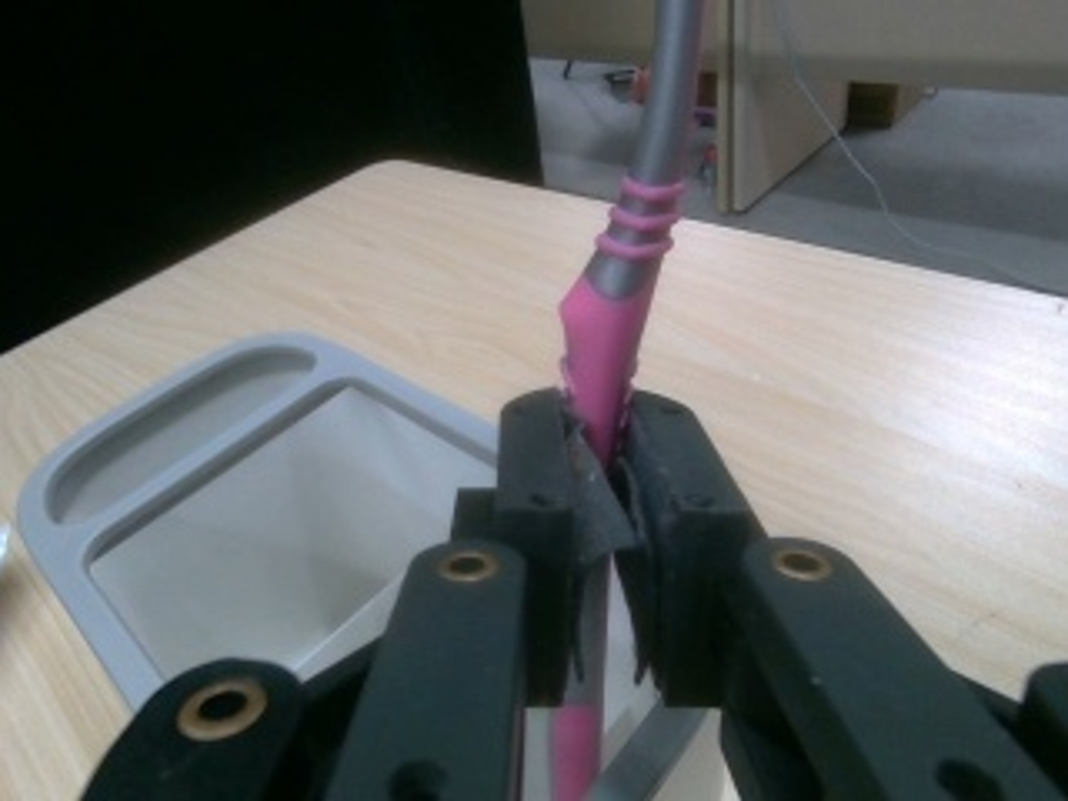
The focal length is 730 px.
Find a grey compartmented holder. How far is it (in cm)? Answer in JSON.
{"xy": [231, 512], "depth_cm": 16.9}
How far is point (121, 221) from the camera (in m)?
0.698
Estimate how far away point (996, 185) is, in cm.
159.5
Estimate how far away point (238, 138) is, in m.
0.792
